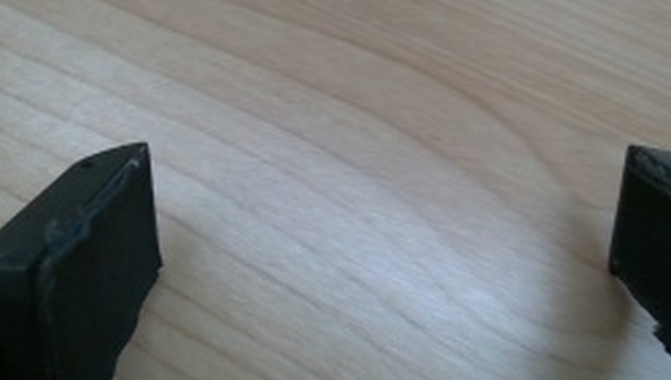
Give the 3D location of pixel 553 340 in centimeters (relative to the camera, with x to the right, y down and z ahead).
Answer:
(3.7, 2.6, 10.2)

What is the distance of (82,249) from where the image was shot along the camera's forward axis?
2.67 inches

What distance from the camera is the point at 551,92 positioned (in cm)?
11.9

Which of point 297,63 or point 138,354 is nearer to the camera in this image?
point 138,354

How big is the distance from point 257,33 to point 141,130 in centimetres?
3.2

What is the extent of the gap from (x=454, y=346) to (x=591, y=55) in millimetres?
68

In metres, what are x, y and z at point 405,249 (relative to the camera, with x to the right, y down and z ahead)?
(0.013, 0.011, 0.108)

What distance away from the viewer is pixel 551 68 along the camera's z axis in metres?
0.12

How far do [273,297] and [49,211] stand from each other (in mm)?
45

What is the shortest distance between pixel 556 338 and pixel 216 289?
0.06 meters

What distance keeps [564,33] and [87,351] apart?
10.9 cm

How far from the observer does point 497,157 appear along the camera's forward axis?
114 millimetres

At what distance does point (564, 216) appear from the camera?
110 mm

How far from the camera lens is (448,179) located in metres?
0.11

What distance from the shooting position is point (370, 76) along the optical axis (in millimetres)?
120

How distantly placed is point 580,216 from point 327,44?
6.1 centimetres

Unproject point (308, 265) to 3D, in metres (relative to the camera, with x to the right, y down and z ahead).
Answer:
(-0.005, 0.013, 0.106)

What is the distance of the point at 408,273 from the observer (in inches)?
4.17

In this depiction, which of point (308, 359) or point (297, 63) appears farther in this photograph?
point (297, 63)

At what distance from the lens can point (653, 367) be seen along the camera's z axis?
10.1cm
